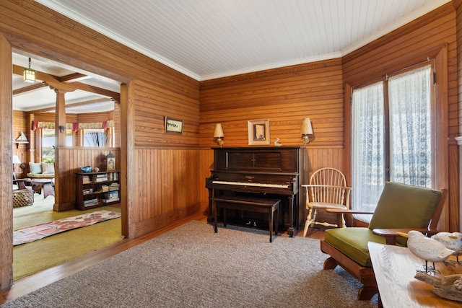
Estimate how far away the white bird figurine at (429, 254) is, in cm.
127.1
